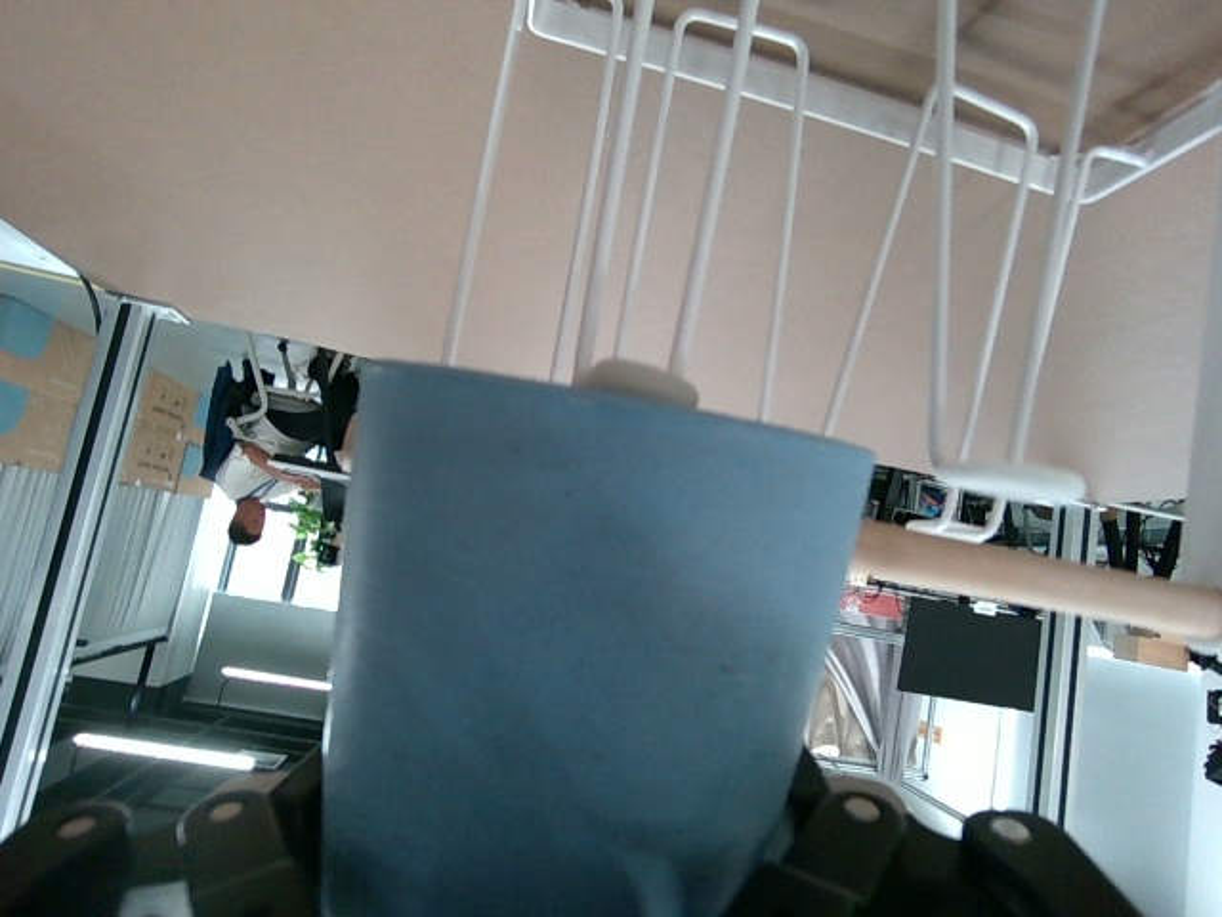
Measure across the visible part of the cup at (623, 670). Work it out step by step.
Actual span: about 6.7 cm
Edge pixels: (334, 635), (812, 693)
Apparent span = sqrt((812 - 334)^2 + (693 - 635)^2) = 482 px
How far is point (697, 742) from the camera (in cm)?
9.4
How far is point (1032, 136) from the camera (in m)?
0.252
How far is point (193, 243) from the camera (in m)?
0.567
